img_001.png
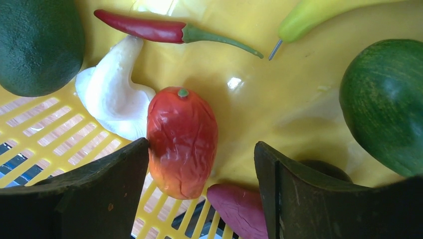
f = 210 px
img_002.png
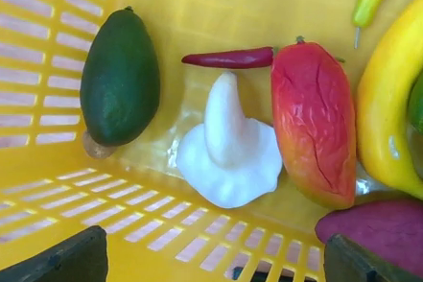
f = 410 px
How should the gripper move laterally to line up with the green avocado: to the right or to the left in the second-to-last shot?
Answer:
right
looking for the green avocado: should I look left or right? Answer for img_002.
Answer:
left
